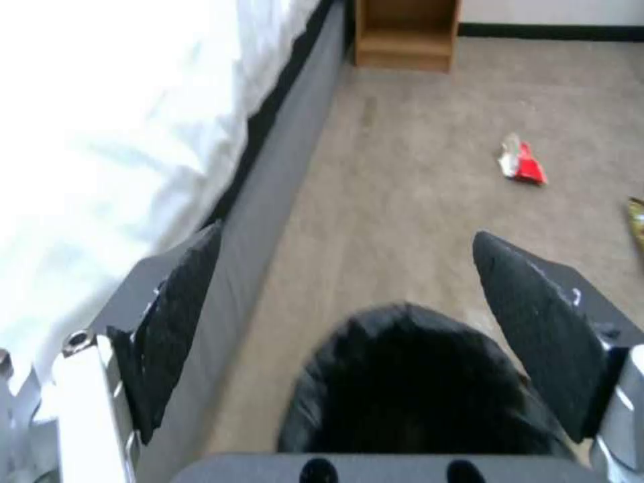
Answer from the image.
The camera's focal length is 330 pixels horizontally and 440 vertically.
**Question:** Which is nearer to the camera, would you say: the surface at column 550, row 81 or the surface at column 77, row 303?
**Answer:** surface at column 77, row 303

**Question:** The surface at column 454, row 181 — depth (m)?
**Answer:** 0.969

**Question:** Can you tell me which is farther away, the surface at column 42, row 284 or the surface at column 445, row 57?
**Answer:** surface at column 445, row 57

**Question:** What is the Euclidean distance between the surface at column 454, row 181 and the surface at column 290, row 327 (m)?
**Answer:** 0.593

**Question:** When you look at this photo, can you tell me which of the two, the surface at column 290, row 327 or the surface at column 201, row 380, is positioned farther away from the camera that took it?
**Answer:** surface at column 290, row 327

**Question:** Could you work out the distance between the surface at column 201, row 380 and the surface at column 77, row 303 (m)?
**Answer:** 0.344

